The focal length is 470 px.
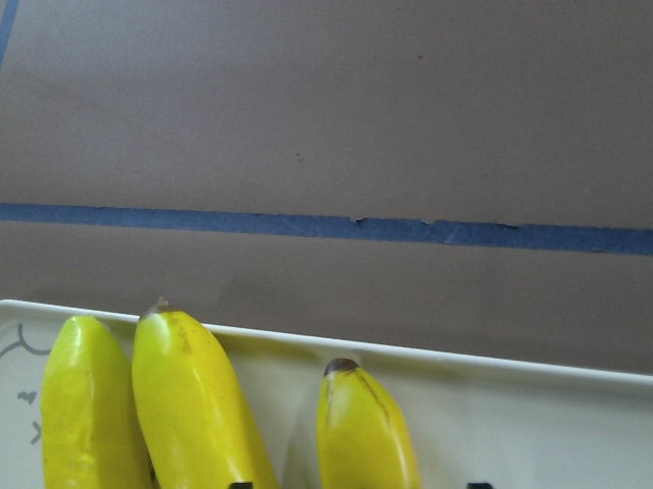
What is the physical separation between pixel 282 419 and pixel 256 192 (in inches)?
4.03

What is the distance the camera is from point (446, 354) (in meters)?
0.178

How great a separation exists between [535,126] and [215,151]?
0.146m

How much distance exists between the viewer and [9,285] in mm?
251

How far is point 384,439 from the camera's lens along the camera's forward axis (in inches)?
6.09

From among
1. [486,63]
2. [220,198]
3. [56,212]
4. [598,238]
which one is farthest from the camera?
[56,212]

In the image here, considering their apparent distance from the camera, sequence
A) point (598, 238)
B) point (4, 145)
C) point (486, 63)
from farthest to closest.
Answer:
point (4, 145)
point (486, 63)
point (598, 238)

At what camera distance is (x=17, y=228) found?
25.8 cm

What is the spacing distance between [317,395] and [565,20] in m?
0.190

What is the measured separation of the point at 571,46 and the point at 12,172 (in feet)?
0.963

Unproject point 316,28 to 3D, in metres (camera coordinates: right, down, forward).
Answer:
(-0.005, -0.109, 0.235)

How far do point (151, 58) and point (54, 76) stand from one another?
6.6 cm

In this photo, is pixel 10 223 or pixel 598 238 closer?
pixel 598 238

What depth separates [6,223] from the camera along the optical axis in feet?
0.858

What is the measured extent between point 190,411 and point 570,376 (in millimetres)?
135

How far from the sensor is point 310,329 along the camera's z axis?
0.202 metres

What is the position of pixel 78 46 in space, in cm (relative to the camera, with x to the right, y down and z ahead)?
(-14.6, -11.8, 27.7)

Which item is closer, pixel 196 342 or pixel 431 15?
pixel 196 342

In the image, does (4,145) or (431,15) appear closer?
(431,15)

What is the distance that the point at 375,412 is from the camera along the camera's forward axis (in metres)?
0.158

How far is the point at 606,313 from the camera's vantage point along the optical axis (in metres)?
0.174

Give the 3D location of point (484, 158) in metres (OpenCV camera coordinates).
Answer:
(0.066, -0.037, 0.199)

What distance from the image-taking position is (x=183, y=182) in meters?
0.236
